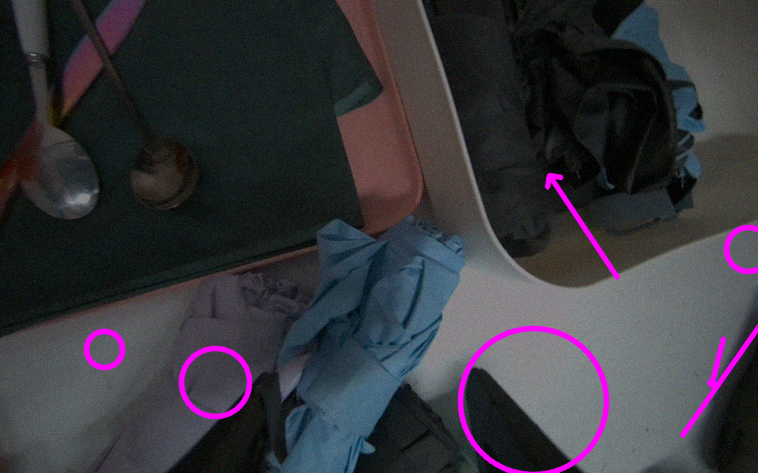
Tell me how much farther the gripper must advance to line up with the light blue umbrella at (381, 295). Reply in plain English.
4.4cm or so.

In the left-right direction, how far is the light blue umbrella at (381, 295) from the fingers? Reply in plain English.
Roughly 0.4cm to the right.

